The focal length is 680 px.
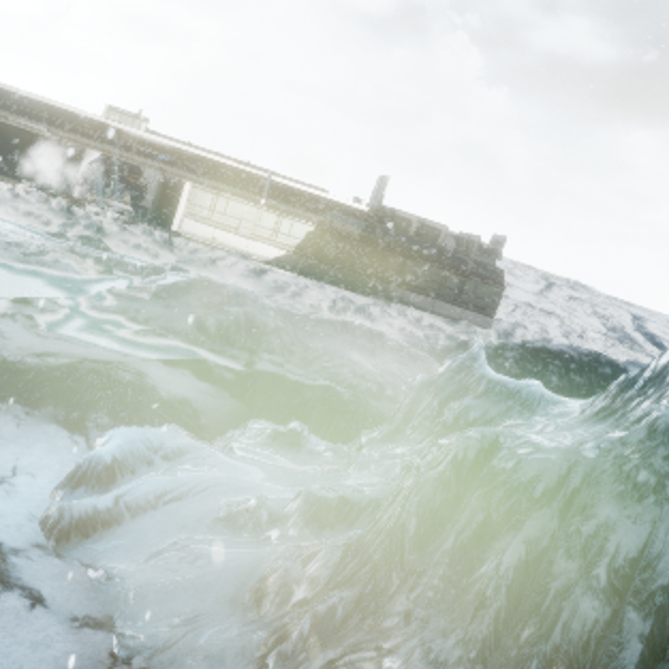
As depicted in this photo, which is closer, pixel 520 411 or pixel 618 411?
pixel 618 411

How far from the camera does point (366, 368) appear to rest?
65.3 feet

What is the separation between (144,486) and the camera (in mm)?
8838

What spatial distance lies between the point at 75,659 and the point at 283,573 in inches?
76.7

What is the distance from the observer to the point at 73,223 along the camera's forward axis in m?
30.3

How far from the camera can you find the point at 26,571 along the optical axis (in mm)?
6998

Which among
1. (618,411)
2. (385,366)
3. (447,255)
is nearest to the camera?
(618,411)

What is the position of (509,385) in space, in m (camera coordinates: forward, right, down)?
(9.72, 2.42, 0.67)

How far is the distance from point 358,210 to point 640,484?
3492 cm

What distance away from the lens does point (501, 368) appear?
25.7 m

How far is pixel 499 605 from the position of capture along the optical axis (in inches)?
197

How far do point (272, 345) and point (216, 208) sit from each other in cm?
1781

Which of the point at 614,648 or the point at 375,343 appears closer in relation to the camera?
the point at 614,648

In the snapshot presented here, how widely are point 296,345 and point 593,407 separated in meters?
12.8

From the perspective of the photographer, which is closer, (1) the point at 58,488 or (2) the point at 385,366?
(1) the point at 58,488

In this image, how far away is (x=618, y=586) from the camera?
4915mm

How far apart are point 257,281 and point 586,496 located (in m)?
27.5

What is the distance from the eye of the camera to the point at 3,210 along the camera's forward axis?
95.2ft

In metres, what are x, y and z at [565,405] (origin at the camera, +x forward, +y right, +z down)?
(9.19, 3.00, 0.88)

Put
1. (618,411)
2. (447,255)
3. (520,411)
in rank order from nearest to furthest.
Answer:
(618,411)
(520,411)
(447,255)

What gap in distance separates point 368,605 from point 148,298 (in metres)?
17.1

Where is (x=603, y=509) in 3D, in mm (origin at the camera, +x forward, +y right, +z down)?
(5374, 2016, 1295)

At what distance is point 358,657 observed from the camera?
5398mm
